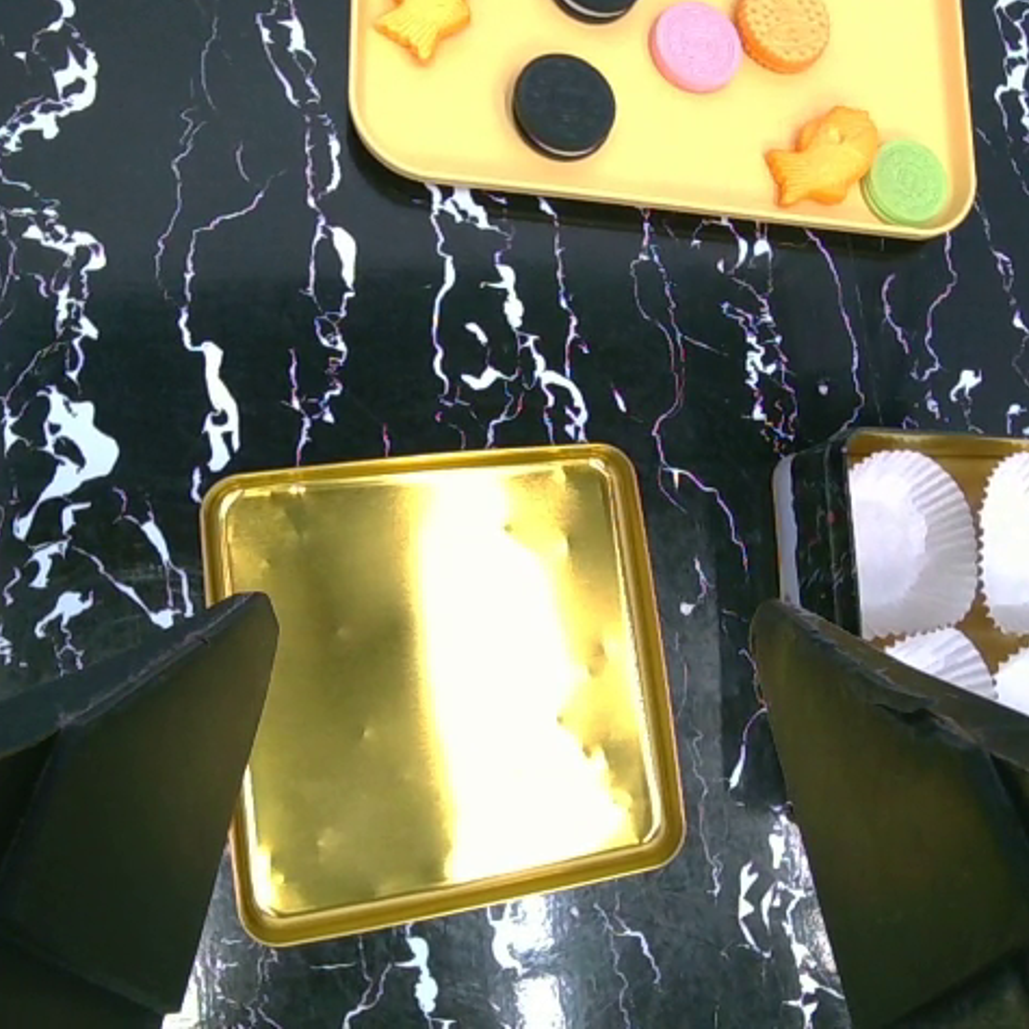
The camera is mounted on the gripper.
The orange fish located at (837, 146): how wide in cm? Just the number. 3.8
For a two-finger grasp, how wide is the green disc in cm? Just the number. 4.1
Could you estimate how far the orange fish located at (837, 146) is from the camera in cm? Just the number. 39.6
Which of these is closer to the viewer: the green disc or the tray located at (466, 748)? tray
